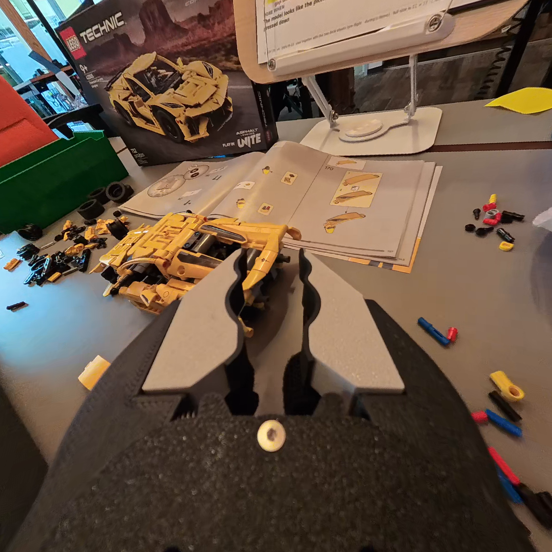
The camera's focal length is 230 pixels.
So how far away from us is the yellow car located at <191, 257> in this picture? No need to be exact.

roughly 21 centimetres

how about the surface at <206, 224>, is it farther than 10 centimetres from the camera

yes

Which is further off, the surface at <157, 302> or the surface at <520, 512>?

the surface at <157, 302>

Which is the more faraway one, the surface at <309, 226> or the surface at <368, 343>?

the surface at <309, 226>

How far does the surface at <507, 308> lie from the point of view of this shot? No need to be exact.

roughly 17 centimetres

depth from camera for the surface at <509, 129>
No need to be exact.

roughly 31 centimetres

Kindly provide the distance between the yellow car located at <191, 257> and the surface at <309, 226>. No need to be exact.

roughly 15 centimetres

